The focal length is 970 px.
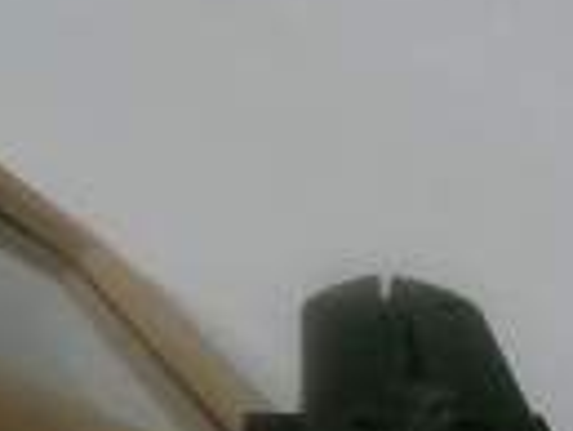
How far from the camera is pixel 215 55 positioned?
0.945 ft

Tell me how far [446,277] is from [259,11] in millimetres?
124

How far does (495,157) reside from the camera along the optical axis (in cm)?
23.8

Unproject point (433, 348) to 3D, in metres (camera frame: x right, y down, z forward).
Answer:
(0.014, 0.013, 0.092)

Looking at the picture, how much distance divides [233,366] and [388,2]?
0.135m

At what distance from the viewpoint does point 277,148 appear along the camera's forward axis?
254mm

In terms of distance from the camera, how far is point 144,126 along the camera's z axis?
0.885 ft

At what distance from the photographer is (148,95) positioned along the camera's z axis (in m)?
0.280

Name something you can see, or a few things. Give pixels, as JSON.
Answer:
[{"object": "thin wood strip", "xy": [82, 299]}]

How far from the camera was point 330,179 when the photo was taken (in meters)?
0.242

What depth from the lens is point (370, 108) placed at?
0.260 meters

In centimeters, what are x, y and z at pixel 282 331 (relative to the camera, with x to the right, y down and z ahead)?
(-0.1, 2.6, 21.0)

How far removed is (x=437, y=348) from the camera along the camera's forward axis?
9.2 centimetres
